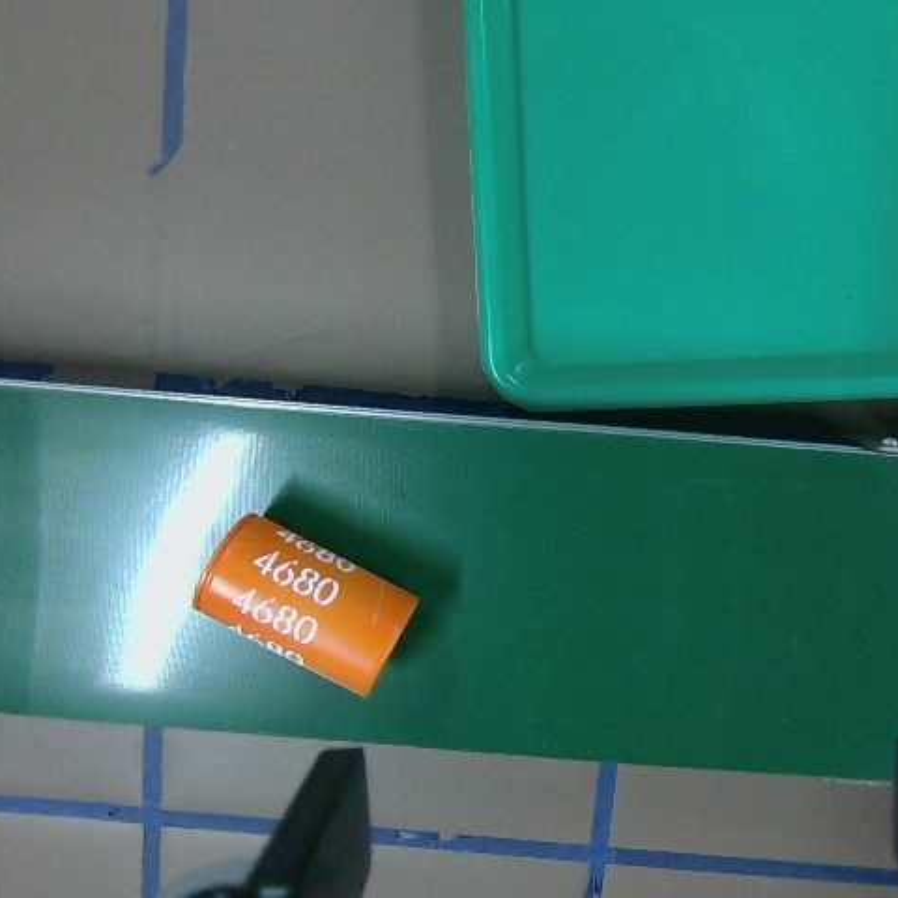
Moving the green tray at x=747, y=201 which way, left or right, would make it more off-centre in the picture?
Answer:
Right
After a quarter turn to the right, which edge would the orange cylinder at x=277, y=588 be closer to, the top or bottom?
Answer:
Top
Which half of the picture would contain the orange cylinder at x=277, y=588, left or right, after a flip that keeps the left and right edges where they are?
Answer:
Left
